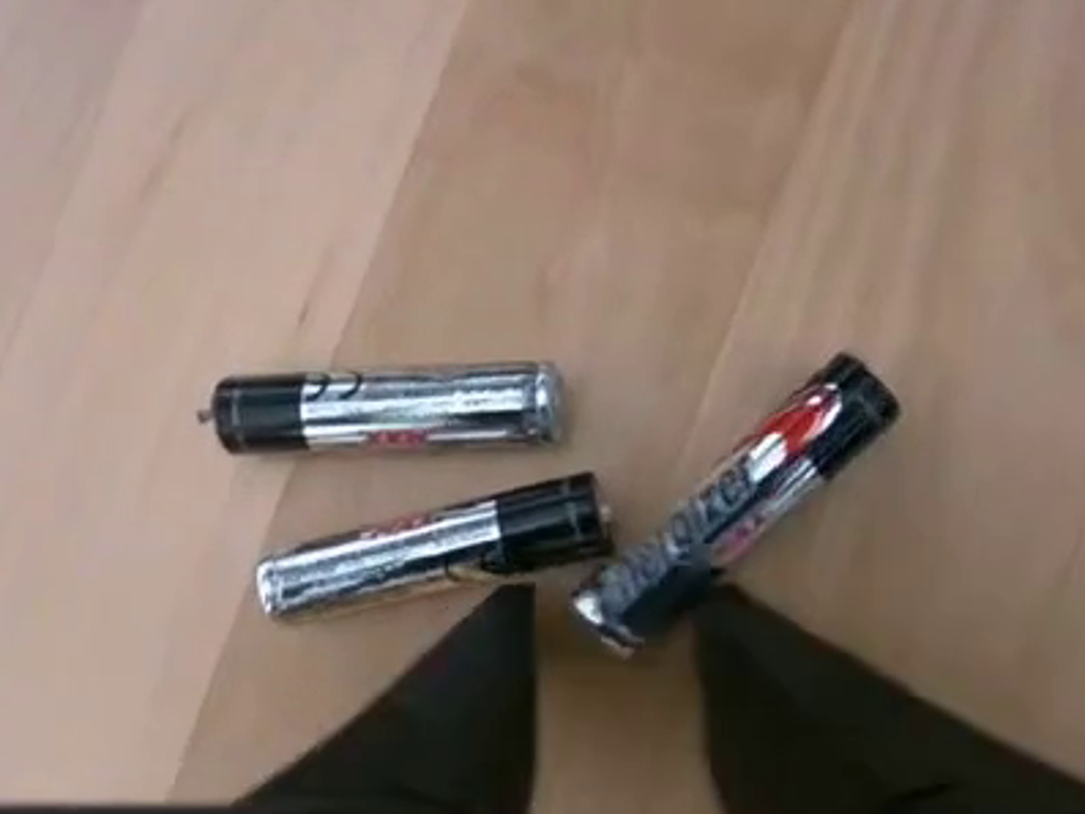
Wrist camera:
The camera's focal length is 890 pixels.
- Which sideways nudge to the silvery battery near [446, 402] is the risky one with the small dark battery near [837, 413] nearby, left or right from the camera's view? Answer in JSON.
- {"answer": "right"}
- If the arm on the image's left takes whichever of the two is further left, which does it take, the small dark battery near [837, 413] or the silvery battery near [446, 402]? Answer in JSON.
- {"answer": "the silvery battery"}
